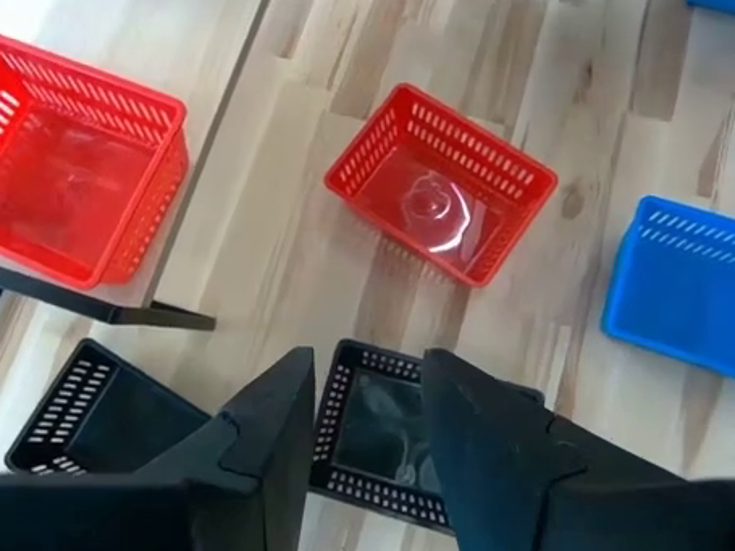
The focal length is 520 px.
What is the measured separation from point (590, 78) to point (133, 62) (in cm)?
40.6

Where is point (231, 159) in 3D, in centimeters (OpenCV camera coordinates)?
(-13.0, -11.1, 49.2)

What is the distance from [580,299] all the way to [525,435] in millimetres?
424

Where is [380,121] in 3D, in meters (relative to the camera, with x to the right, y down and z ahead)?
(0.010, -0.130, 0.446)

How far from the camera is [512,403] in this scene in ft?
0.262

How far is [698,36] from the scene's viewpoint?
0.520m

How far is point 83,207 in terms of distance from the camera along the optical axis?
32.2 cm

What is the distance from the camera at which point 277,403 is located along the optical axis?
0.252 ft

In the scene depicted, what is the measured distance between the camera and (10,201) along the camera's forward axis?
32.3 centimetres

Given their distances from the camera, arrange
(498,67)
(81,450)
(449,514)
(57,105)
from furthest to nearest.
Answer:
(498,67) > (81,450) > (57,105) > (449,514)

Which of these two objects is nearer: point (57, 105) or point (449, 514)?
point (449, 514)

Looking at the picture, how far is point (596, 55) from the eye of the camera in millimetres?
516

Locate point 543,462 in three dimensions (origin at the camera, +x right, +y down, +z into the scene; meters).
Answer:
(0.021, 0.022, 0.063)

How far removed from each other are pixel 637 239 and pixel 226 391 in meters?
0.354

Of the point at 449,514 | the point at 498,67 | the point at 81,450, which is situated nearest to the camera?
the point at 449,514

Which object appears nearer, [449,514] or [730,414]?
[449,514]

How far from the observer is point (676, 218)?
0.428m

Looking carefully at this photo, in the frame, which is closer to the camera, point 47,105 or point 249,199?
point 47,105

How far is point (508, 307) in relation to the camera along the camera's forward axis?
461 mm

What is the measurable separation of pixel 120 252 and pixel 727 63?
0.559 m

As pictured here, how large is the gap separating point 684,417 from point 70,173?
19.66 inches

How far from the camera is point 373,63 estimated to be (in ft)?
1.689

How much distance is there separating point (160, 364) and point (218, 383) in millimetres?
56
